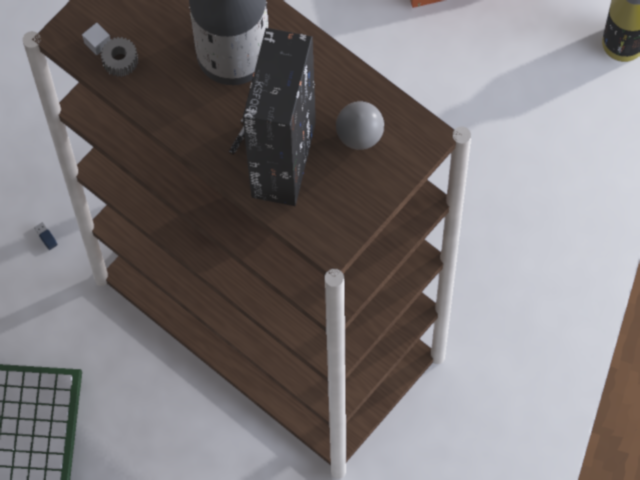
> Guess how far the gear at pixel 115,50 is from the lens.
6.9 ft from the camera.
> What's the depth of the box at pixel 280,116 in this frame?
I'd estimate 6.3 ft.
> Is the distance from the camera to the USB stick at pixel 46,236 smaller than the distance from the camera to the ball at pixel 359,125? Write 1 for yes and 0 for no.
0
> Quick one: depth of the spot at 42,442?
Estimated at 8.7 ft.
